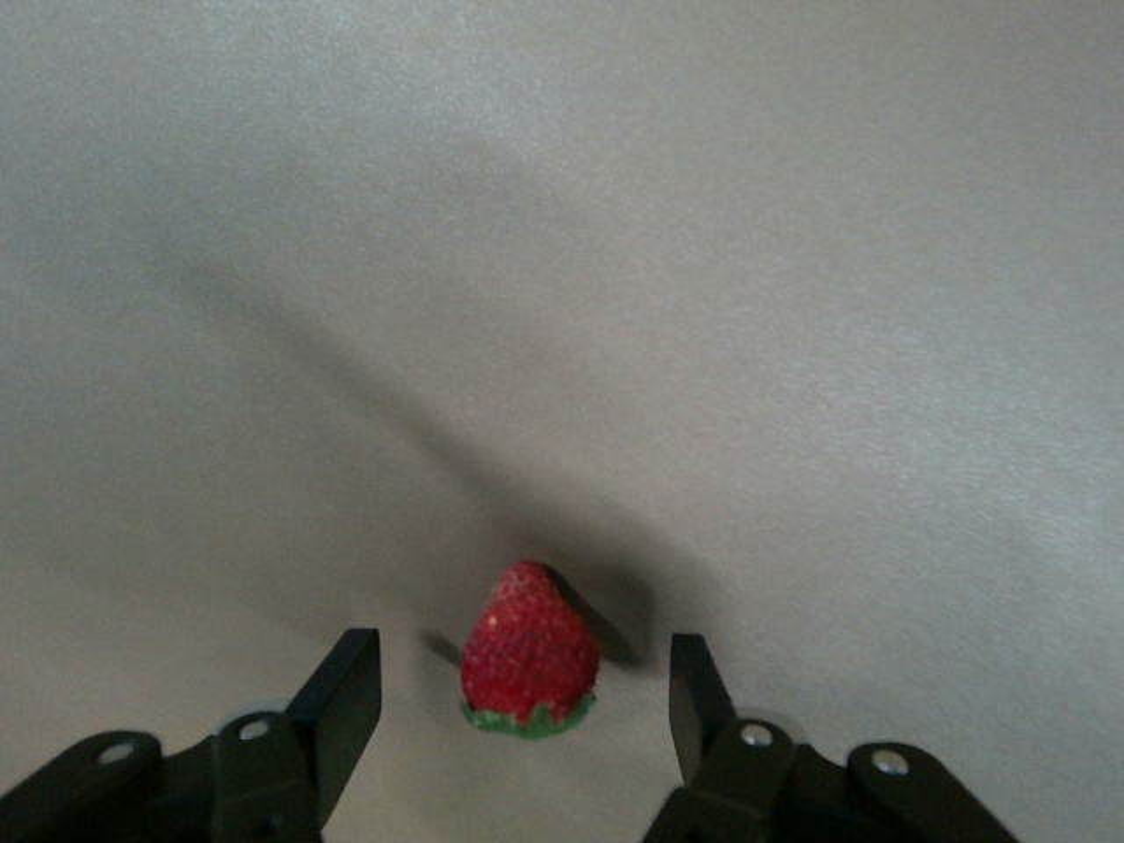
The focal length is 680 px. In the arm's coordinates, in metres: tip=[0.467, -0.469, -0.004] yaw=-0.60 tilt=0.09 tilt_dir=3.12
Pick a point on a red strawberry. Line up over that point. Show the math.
Red strawberry: at (533, 654)
Where the gripper would land: (524, 686)
Gap right in the picture ≈ 0.005 m
Gap up in the picture ≈ 0.019 m
Picture right, in the arm's axes = (cos(yaw), sin(yaw)) = (cos(-0.60), sin(-0.60)) = (0.825, -0.565)
Picture up, in the arm's axes = (-sin(yaw), cos(yaw)) = (0.565, 0.825)
Move = gap right × picture right + gap up × picture up = 0.005 × (0.825, -0.565) + 0.019 × (0.565, 0.825) = (0.015, 0.013) m
New position = tip + move = (0.467, -0.469) + (0.015, 0.013) = (0.482, -0.456) m
Length of the move = √(0.015² + 0.013²) = 0.01985 m
Lined up to begin with (within 0.02 m)? 0.01985 < 0.02, so yes
